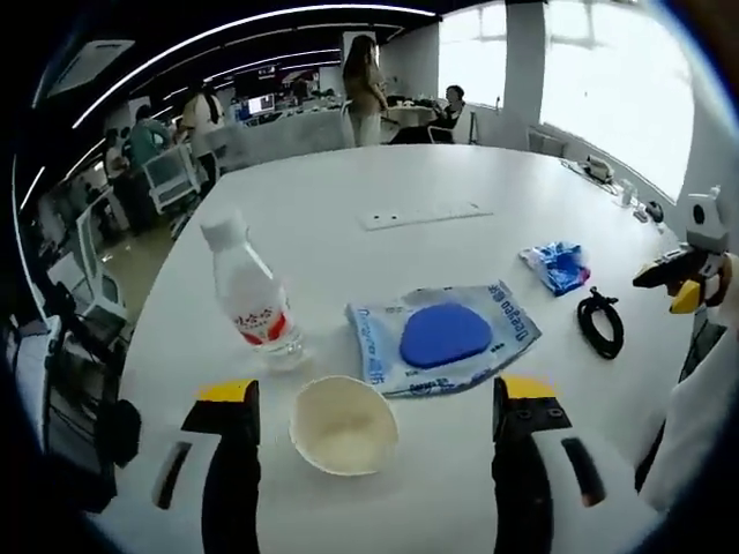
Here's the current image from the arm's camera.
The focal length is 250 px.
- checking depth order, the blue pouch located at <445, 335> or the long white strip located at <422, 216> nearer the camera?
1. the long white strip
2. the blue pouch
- 2
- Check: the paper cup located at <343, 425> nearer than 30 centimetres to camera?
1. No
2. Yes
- 2
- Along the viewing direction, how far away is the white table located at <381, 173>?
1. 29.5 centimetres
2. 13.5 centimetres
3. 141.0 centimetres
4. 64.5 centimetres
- 4
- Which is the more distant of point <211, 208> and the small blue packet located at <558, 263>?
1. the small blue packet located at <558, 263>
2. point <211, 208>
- 2
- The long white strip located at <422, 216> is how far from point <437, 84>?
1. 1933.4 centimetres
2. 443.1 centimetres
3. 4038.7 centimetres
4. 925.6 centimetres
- 2
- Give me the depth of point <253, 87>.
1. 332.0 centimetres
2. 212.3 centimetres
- 2
